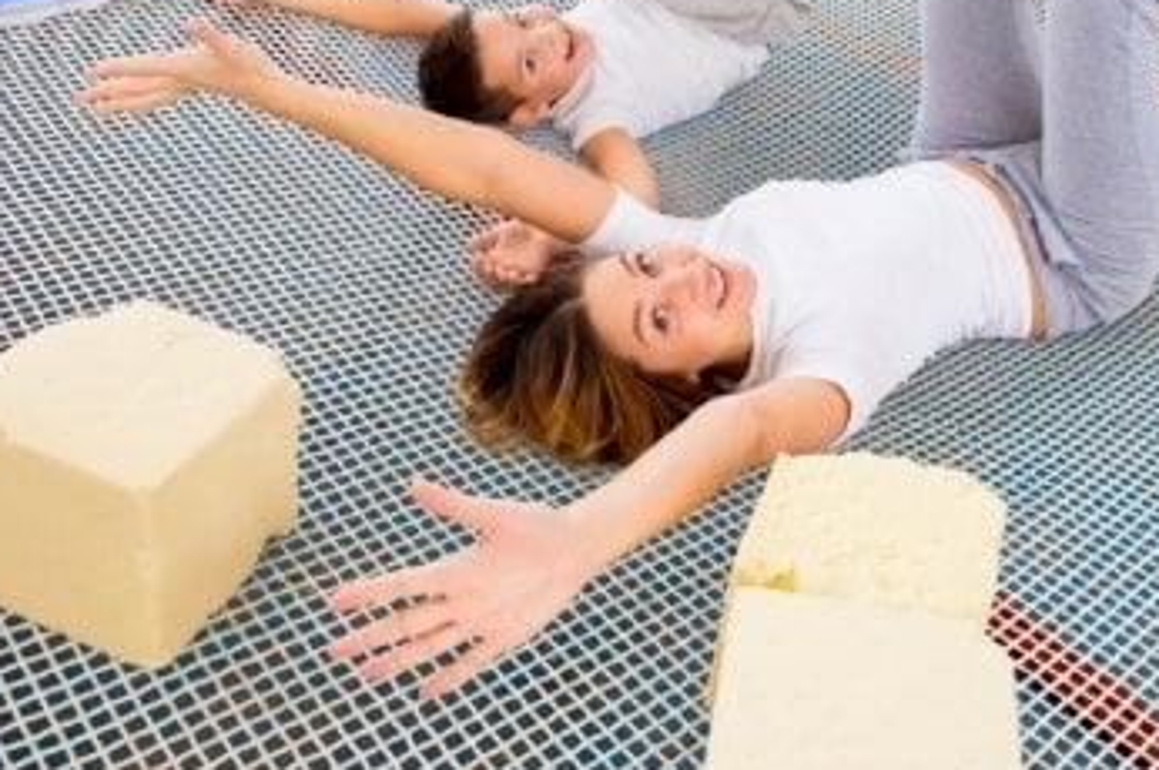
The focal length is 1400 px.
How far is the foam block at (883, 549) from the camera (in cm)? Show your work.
Opposite edges: (748, 518), (1001, 556)
Real size: about 19.8 cm
Size in pixels = sqrt((1001 - 748)^2 + (556 - 518)^2) = 256 px
Distance = focal length * real size / size in pixels = 1400 * 19.8 / 256 = 108.3 cm
